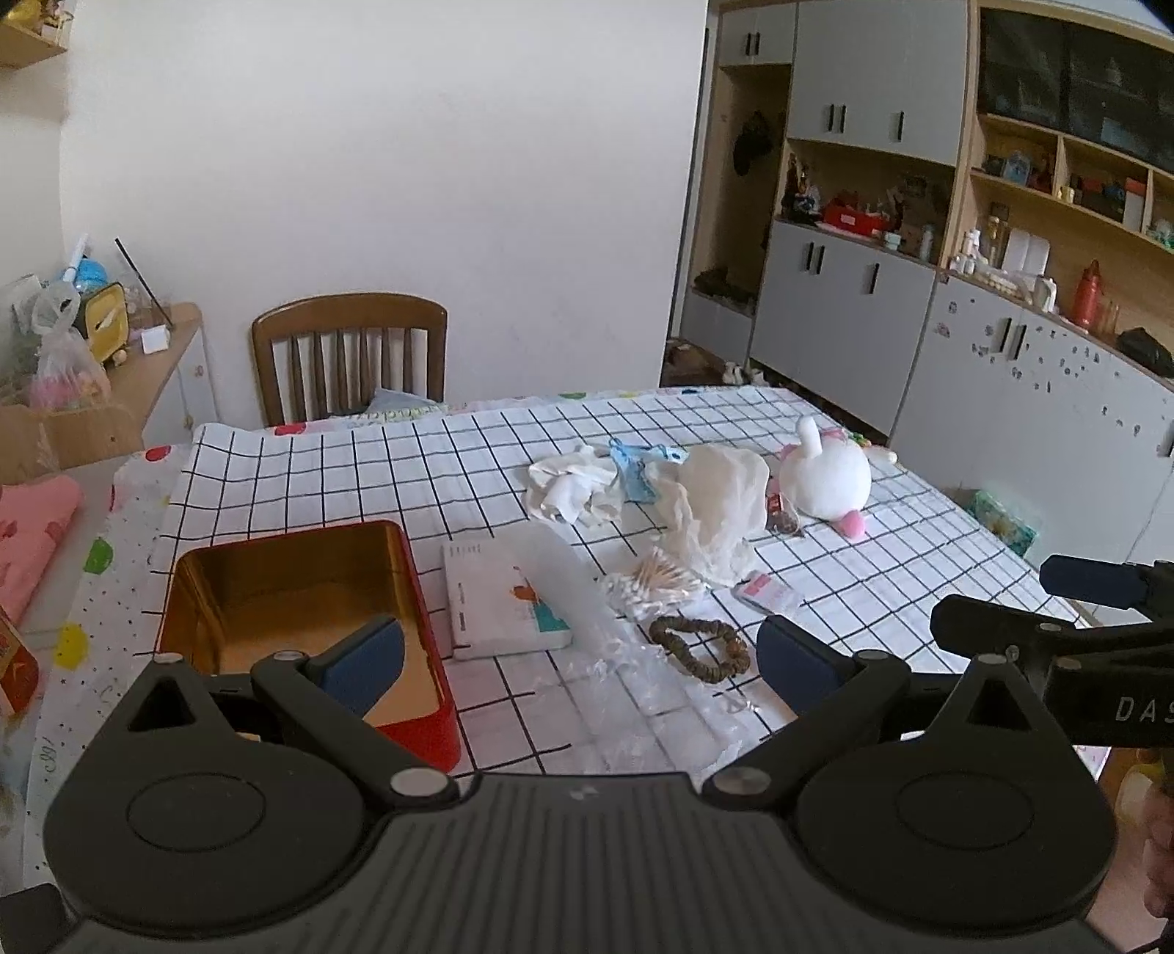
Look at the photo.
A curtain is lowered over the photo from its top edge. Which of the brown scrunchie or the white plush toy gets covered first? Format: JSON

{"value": "the white plush toy"}

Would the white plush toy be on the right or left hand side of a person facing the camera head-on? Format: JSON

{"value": "left"}

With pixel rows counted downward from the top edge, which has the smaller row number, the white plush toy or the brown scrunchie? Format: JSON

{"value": "the white plush toy"}

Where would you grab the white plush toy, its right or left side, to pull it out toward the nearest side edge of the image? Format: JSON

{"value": "right"}

